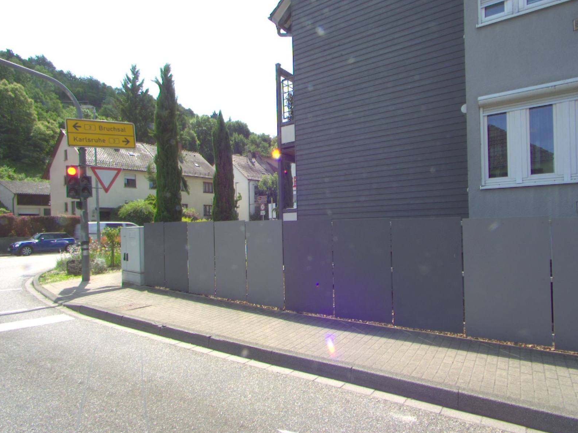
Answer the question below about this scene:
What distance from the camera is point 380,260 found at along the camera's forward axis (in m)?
4.96

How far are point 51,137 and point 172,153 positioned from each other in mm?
65231

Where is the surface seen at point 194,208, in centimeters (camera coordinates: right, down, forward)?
(-1002, -78, 3852)

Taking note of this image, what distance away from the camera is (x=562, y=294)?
3.81 metres

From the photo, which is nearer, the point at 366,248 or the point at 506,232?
the point at 506,232

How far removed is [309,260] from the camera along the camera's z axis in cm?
559

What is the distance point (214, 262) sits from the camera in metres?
6.93

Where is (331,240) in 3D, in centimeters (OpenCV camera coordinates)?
(65, 35, 539)

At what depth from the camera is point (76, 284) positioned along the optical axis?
9.36m

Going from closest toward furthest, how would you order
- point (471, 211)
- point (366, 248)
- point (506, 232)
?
point (506, 232) → point (366, 248) → point (471, 211)

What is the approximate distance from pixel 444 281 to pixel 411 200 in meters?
3.65

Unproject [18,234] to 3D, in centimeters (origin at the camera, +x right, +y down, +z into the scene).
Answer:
(-1922, 126, 2602)

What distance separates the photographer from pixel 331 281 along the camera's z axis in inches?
210

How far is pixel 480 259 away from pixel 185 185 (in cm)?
829

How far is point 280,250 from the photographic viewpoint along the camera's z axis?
5908 mm

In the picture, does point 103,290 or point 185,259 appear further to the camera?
point 103,290

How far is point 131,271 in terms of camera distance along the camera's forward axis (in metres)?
9.01

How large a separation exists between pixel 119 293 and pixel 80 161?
111 ft

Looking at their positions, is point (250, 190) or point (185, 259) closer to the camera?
point (185, 259)

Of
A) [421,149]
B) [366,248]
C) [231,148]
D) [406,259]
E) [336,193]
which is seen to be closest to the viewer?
[406,259]

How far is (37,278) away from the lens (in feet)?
34.1

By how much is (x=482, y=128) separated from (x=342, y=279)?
137 inches

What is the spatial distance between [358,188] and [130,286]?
19.3ft
